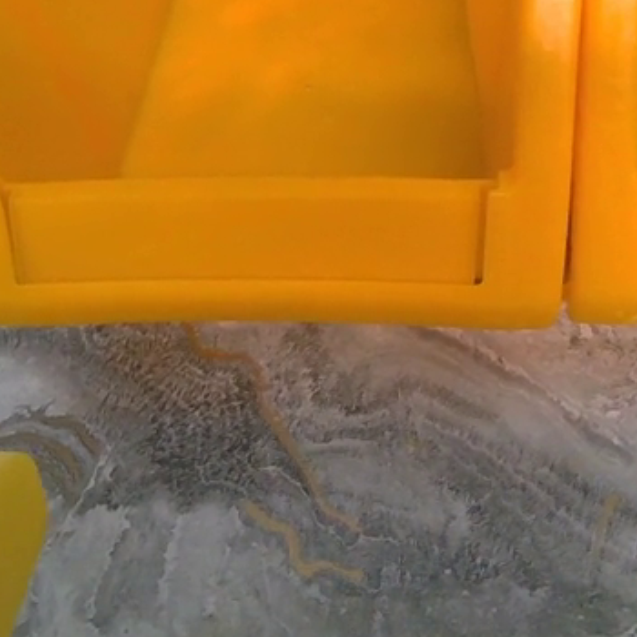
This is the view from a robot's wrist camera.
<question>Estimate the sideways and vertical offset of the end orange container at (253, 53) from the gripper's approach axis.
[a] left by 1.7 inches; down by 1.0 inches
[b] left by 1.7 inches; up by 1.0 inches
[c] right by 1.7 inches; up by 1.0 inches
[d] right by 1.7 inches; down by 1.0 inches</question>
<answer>[b]</answer>
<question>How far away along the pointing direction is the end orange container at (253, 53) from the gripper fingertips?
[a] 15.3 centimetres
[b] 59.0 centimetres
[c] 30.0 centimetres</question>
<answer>[a]</answer>
